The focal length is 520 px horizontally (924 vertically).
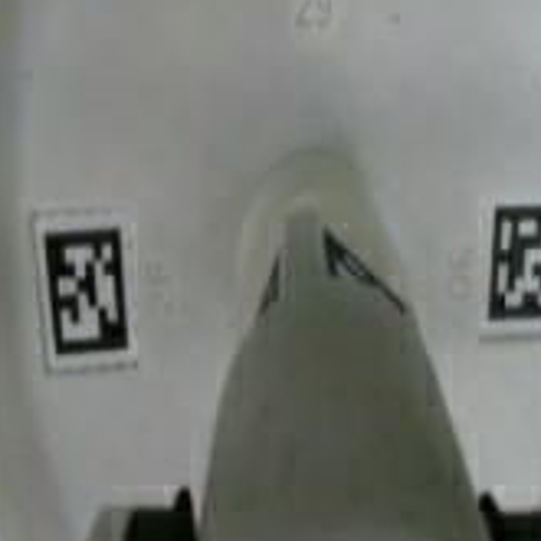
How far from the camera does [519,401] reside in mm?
156

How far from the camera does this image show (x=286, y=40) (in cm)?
13.7

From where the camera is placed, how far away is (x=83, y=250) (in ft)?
0.478

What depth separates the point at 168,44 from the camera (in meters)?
0.137

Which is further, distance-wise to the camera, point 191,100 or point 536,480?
point 536,480

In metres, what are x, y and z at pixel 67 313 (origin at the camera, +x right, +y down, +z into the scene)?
(-0.057, 0.007, 0.149)

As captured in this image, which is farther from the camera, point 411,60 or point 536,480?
point 536,480

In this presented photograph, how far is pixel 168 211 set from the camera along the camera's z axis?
144mm

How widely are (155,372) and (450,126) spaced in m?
0.093

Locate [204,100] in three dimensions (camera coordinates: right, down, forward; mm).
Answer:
(-17, -26, 139)

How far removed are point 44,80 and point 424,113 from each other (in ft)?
0.330

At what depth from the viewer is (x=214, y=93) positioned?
0.139 metres

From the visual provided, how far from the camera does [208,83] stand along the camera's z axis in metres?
0.138

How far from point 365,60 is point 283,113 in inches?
0.92

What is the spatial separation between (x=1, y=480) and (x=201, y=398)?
57 mm

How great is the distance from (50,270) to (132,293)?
0.86 inches

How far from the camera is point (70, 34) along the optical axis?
13.6 centimetres

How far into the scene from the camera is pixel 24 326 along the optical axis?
0.487ft

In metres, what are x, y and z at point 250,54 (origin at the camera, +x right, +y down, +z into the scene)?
(-0.005, -0.032, 0.137)
